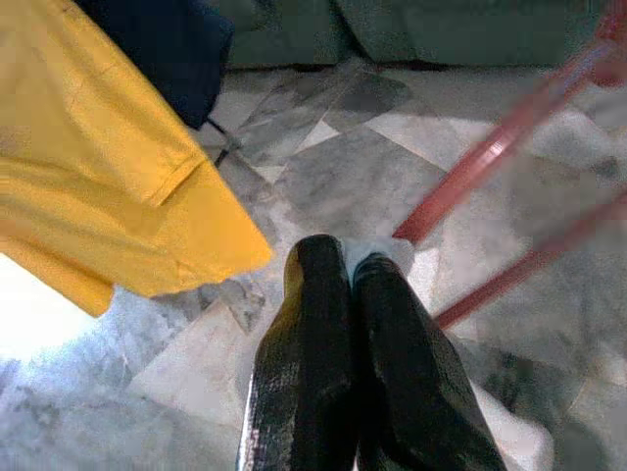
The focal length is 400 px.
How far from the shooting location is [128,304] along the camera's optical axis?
111.9 cm

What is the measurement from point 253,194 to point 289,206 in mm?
142

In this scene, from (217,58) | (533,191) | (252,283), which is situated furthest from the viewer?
(252,283)

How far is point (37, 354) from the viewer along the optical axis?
117.1cm

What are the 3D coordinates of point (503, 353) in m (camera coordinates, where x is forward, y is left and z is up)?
(0.683, -0.328, -0.208)

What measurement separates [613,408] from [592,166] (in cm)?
47.7

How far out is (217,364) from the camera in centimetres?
90.2

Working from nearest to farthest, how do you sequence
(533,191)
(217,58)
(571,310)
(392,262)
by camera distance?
1. (392,262)
2. (217,58)
3. (571,310)
4. (533,191)

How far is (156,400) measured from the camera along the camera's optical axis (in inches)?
36.16

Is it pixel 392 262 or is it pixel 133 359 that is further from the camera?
pixel 133 359

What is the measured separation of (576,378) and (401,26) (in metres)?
0.863

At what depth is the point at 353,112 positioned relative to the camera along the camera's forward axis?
1.149 meters

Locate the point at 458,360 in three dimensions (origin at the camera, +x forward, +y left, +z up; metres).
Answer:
(0.064, -0.023, -0.020)

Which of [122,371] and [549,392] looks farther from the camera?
[122,371]

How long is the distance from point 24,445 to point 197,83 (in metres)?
1.053

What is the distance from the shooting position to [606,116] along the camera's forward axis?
2.773 feet

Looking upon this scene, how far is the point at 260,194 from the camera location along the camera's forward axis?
1.128 m

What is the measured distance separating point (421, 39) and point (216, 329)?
88.1 cm

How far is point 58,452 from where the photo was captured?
954 mm

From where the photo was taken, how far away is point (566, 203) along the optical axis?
78.7cm

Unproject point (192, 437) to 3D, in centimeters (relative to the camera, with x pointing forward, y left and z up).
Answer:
(83.7, 26.4, -43.3)

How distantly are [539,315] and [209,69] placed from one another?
0.680 meters
